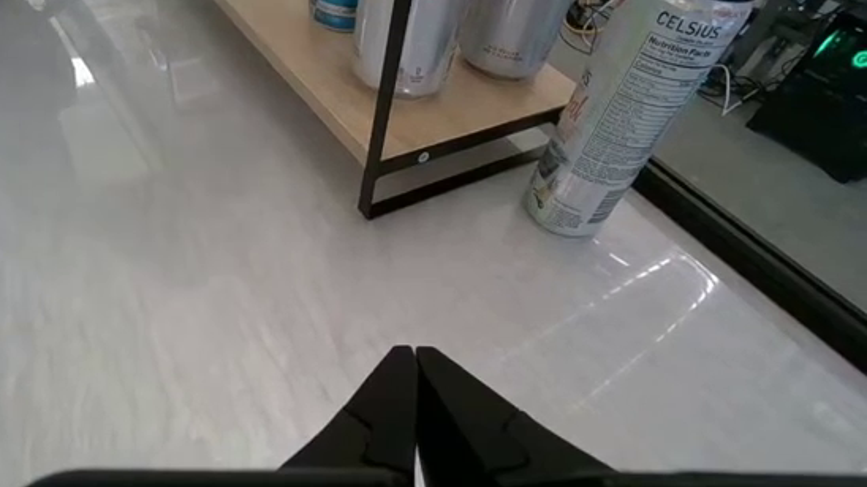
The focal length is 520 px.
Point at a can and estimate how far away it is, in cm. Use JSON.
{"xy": [668, 35], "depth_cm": 24.3}
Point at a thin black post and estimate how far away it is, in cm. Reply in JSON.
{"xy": [389, 64], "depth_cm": 25.5}
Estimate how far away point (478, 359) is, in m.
0.282
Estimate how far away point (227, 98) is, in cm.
40.5
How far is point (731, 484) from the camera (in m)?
0.035
